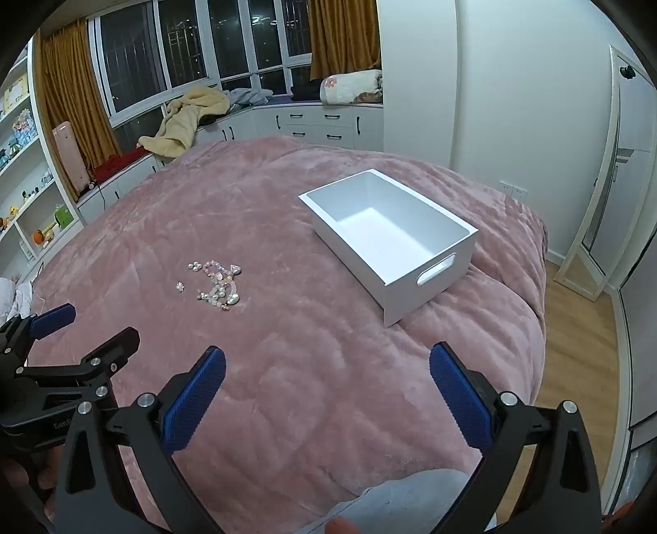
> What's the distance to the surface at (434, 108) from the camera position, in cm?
94.2 centimetres, roughly.
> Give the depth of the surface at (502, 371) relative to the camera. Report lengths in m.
Its depth is about 0.259 metres.
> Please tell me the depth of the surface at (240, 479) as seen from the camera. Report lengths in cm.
22.6 centimetres from the camera.
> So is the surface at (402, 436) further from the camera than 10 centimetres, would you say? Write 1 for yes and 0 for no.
1
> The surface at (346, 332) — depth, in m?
Approximately 0.360 metres.
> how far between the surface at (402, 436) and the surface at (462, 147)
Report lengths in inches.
The distance is about 53.7 inches.
